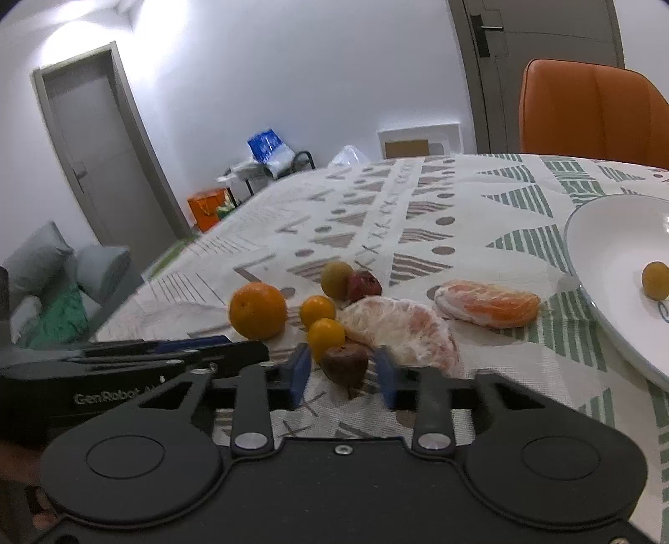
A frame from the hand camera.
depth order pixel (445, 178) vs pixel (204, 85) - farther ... pixel (204, 85)
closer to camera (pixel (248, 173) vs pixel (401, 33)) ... pixel (401, 33)
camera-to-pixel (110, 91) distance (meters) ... 1.70
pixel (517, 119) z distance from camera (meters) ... 1.23
